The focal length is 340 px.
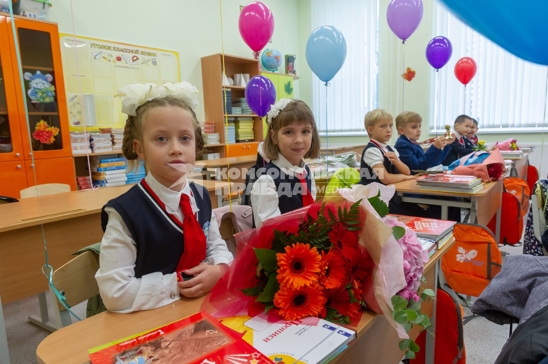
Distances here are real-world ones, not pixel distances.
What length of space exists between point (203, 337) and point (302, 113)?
0.97 meters

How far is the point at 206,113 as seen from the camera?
477 centimetres

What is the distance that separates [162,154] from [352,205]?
1.56 feet

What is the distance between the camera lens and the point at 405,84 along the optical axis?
568 centimetres

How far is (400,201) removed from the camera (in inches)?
96.5

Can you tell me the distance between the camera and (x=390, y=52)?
5672 millimetres

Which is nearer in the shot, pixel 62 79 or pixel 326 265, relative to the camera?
pixel 326 265

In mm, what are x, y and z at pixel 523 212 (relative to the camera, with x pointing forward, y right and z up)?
(2996, 2189, -270)

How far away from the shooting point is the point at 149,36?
13.1ft

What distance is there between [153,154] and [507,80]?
5.49m

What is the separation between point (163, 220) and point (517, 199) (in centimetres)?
293

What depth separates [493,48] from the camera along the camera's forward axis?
190 inches

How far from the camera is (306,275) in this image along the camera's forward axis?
610mm

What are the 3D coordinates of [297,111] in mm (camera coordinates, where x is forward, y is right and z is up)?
(1338, 91, 276)

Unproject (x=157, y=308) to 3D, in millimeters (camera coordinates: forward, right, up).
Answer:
(740, -253, -274)

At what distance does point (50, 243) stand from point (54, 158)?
190 cm

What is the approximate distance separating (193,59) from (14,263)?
3.65 meters

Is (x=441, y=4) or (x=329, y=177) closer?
(x=441, y=4)

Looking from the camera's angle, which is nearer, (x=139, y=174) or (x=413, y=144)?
(x=139, y=174)

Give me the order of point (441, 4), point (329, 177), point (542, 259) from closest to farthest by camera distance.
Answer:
point (542, 259), point (441, 4), point (329, 177)

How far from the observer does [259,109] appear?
2889 mm

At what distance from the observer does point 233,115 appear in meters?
4.78

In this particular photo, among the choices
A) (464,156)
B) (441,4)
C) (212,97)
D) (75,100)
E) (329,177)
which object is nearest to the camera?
(441,4)
